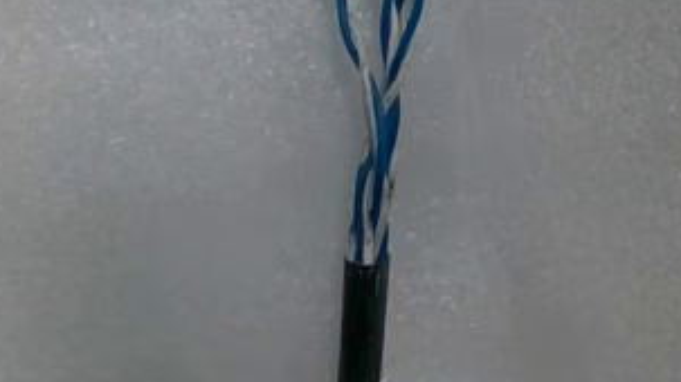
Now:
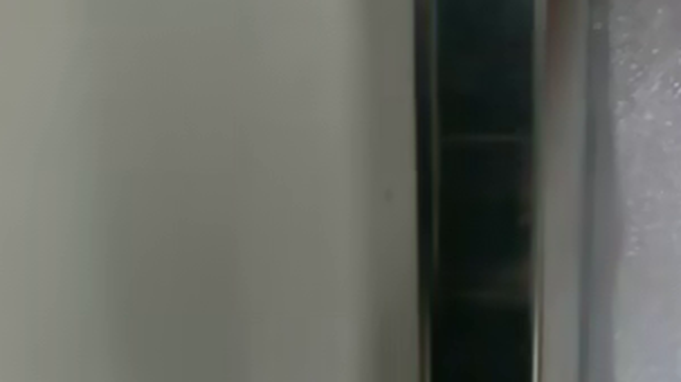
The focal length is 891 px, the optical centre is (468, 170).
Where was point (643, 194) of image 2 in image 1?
out of view
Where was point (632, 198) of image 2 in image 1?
out of view
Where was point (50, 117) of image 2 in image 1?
out of view
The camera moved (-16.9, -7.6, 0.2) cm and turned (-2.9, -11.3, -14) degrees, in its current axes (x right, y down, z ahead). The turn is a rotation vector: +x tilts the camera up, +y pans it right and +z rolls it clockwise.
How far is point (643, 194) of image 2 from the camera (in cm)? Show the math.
In image 1: out of view, so can't triangulate
Estimated depth ≈ 10.4 cm
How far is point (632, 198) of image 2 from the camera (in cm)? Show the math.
In image 1: out of view, so can't triangulate
Estimated depth ≈ 10.4 cm
